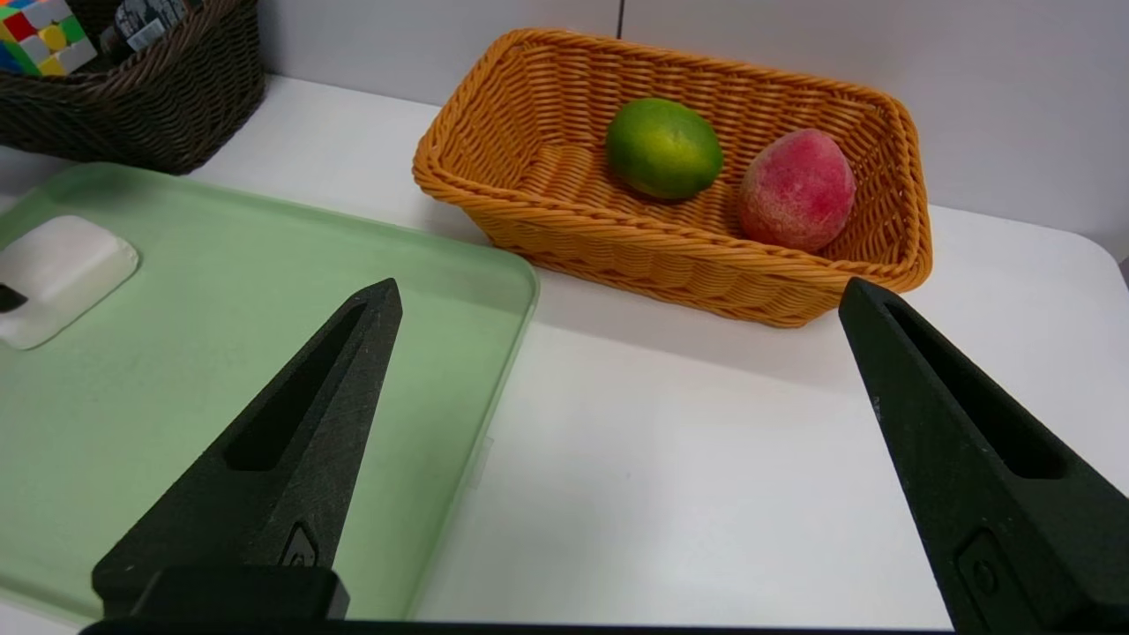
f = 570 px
Distance of the green tray from the lens?
A: 218 millimeters
B: 146 millimeters
C: 325 millimeters

C

What is the length of the orange basket at its widest or tallest, whichever is longer?
A: 291 millimeters
B: 409 millimeters
C: 208 millimeters

A

what depth is the white soap bar at
A: 347 millimeters
B: 544 millimeters

A

Find the distance between the orange basket and the camera.
A: 606 millimeters
B: 866 millimeters
C: 296 millimeters
D: 423 millimeters

D

